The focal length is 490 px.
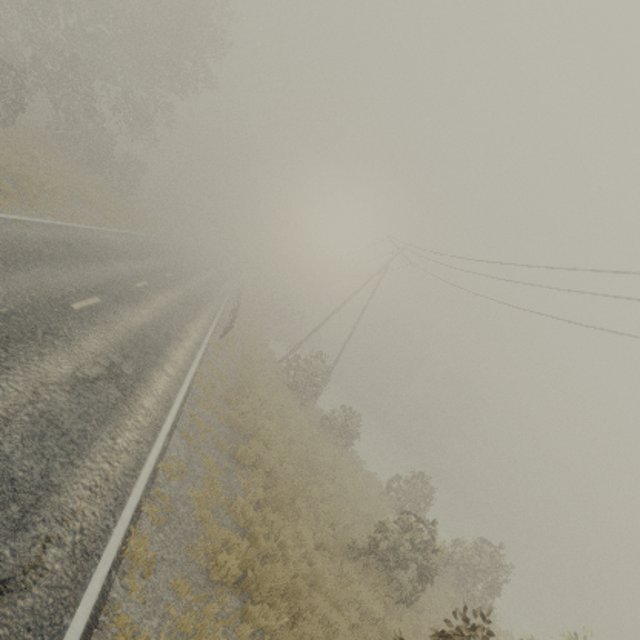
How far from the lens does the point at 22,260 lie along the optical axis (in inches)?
540

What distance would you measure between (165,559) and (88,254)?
45.5 ft

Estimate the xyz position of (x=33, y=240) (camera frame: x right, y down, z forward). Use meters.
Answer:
(-8.47, -2.43, 15.84)

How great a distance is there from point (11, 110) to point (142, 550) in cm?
2645

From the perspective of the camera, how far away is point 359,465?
27433mm

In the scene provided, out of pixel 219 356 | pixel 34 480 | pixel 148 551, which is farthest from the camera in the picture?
pixel 219 356

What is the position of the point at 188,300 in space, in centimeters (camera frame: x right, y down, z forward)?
(-686, -110, 2744)

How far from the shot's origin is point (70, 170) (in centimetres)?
3209

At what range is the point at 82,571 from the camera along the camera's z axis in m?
6.81

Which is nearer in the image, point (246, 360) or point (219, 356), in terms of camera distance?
point (219, 356)

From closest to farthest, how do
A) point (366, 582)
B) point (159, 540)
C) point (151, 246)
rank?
point (159, 540) → point (366, 582) → point (151, 246)

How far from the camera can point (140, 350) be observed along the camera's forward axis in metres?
15.1

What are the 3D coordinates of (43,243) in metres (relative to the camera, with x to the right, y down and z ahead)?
(-8.44, -2.42, 16.38)

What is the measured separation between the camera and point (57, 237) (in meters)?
18.2

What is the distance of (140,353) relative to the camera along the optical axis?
1490 centimetres

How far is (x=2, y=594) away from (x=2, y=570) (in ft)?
0.99

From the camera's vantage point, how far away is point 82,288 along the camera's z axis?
15490 millimetres

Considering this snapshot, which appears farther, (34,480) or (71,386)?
(71,386)

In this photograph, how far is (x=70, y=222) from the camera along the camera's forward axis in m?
22.0

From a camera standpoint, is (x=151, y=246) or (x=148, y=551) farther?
(x=151, y=246)
